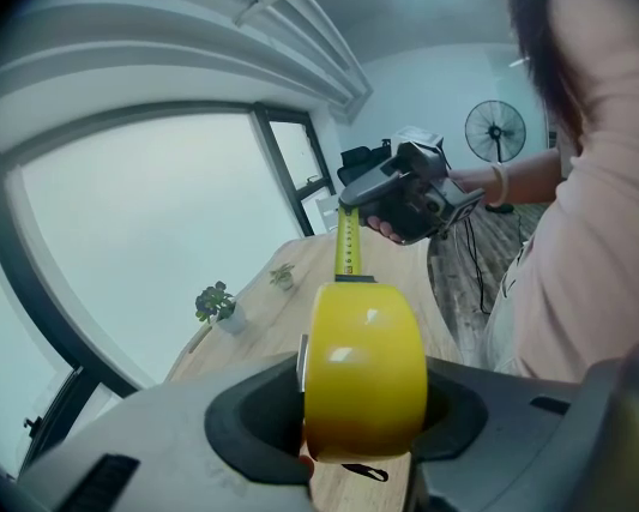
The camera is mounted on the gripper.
- Depth estimate for the spot at pixel <209, 314>, please.
- The spot at pixel <209, 314> sits about 45 cm away.
- How far is the spot at pixel <403, 250> away from the yellow tape measure at <363, 367>?
- About 55 cm apart.
- Say the depth of the spot at pixel <312, 200>.
- I'd say 192 cm.
- Judging by depth only, is the yellow tape measure at <363, 367> nearer to the viewer than the spot at pixel <385, 100>? Write 1 for yes and 0 for no.
- 1
- Would you say the spot at pixel <259, 158> sits under 90 cm away from the camera? Write 1 for yes and 0 for no.
- 0
- The spot at pixel <403, 250> is how far from the camera?
- Estimated at 55 cm.
